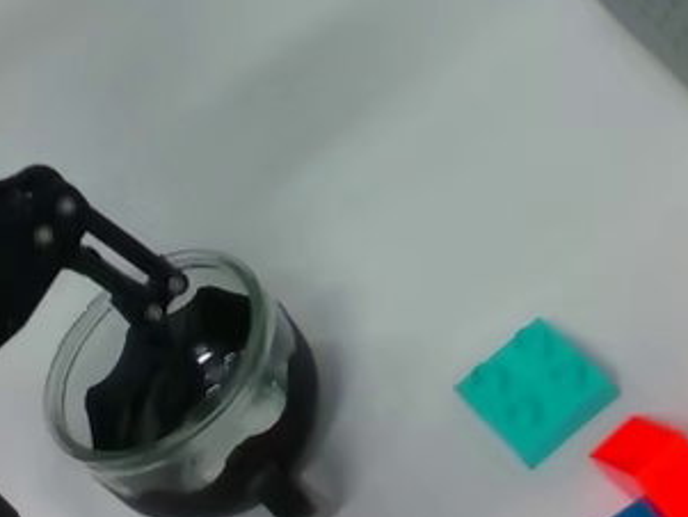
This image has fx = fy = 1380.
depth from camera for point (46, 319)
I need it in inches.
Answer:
20.4 inches.
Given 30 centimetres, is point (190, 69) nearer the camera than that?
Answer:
Nope.
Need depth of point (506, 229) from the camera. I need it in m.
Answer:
0.437 metres.
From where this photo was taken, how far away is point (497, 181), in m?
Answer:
0.451 metres.
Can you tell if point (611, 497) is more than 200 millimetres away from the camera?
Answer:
Yep.
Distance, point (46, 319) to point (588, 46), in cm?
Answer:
22.2 centimetres.
